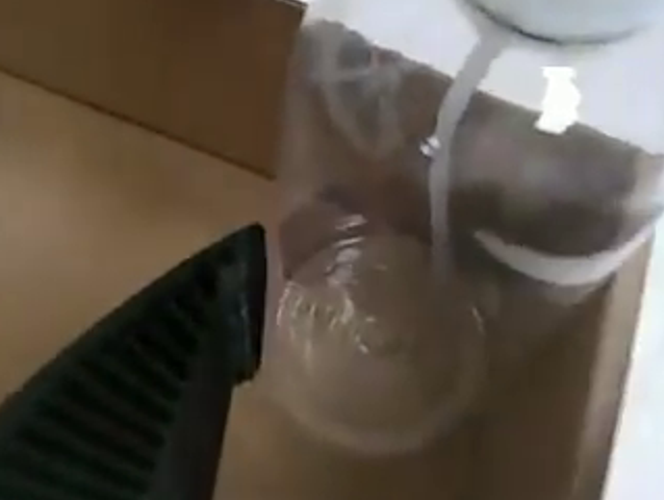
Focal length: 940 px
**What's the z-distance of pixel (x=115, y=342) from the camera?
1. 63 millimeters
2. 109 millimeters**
2

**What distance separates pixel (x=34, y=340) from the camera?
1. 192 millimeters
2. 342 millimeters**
1

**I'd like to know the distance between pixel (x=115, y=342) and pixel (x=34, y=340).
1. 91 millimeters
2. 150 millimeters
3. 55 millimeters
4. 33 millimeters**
1

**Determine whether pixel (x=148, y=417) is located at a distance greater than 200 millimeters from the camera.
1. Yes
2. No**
2

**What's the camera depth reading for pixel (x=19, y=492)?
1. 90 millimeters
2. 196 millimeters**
1

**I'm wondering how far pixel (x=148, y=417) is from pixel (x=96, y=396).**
6 millimeters

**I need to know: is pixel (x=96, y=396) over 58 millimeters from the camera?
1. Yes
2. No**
1

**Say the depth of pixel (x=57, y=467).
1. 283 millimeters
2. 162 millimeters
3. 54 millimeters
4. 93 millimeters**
4

